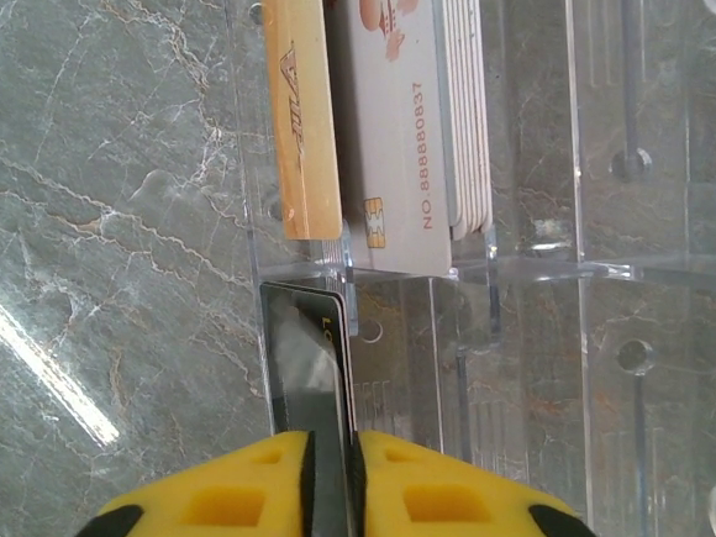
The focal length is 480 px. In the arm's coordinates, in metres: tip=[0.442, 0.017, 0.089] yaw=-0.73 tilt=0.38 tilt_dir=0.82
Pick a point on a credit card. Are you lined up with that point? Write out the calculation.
Credit card: at (299, 84)
Spot straight below the gripper: (332, 362)
Offset right in the picture ≈ -0.008 m
Offset up in the picture ≈ 0.080 m
Picture right, in the arm's axes = (cos(yaw), sin(yaw)) = (cos(-0.73), sin(-0.73)) = (0.745, -0.667)
Picture up, in the arm's axes = (-sin(yaw), cos(yaw)) = (0.667, 0.745)
Move = offset right × picture right + offset up × picture up = -0.008 × (0.745, -0.667) + 0.080 × (0.667, 0.745) = (0.047, 0.065) m
Target = tip + move = (0.442, 0.017) + (0.047, 0.065) = (0.489, 0.082) m
Distance to move = √(0.047² + 0.065²) = 0.080 m
Lined up (within 0.02 m)? 0.080 ≥ 0.02, so no
